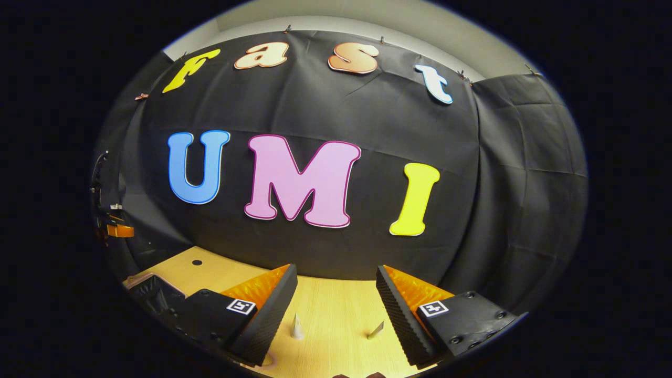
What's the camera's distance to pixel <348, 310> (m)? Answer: 0.460 meters
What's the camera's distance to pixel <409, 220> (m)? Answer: 0.576 meters
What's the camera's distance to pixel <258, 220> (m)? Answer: 0.525 meters
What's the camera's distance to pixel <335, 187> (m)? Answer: 0.521 meters
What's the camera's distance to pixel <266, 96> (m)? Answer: 0.447 meters
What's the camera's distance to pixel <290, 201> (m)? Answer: 0.516 meters
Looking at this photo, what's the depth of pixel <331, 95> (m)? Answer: 0.474 meters
